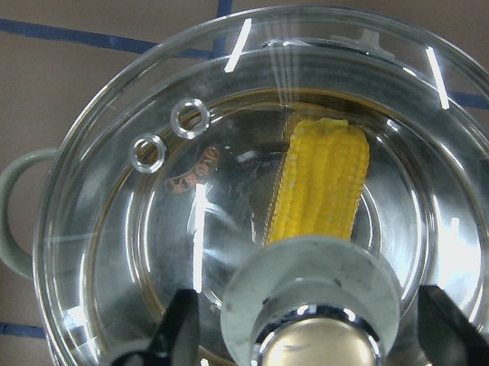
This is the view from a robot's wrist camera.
[INFO] jaw alignment to the lid (centimeters): left: 8, up: 2
[INFO] the corn side relative to gripper (left/right): right
[INFO] Image up/down needed from the gripper's centerline for the corn: up
[INFO] forward distance from the jaw tips along the tool axis to the corn (centimeters): 8
[INFO] the lid distance along gripper axis (centimeters): 10
